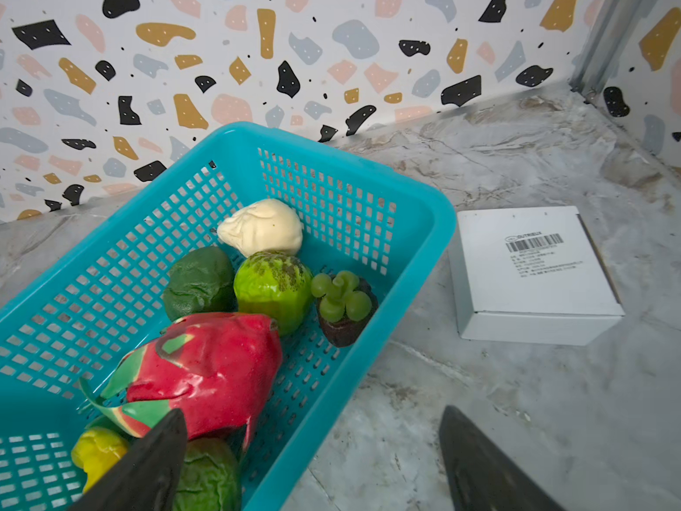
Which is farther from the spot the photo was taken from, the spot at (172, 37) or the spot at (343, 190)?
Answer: The spot at (172, 37).
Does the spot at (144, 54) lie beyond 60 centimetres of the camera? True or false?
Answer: False.
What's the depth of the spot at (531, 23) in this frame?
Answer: 39.4 centimetres.
